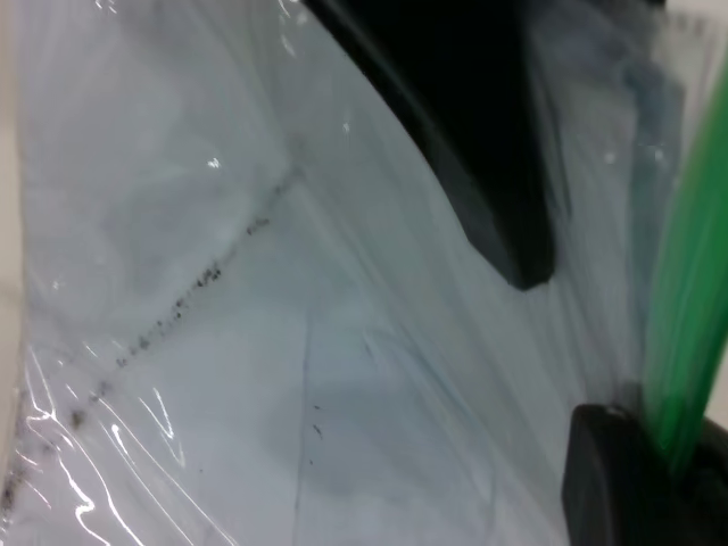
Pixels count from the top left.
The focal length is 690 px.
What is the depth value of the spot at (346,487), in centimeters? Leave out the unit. 27.3
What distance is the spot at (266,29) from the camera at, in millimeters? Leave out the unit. 311
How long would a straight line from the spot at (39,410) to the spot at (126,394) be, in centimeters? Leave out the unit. 3.3
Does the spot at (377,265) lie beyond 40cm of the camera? No
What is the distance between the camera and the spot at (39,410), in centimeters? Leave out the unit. 26.8
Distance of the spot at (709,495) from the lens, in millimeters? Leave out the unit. 99
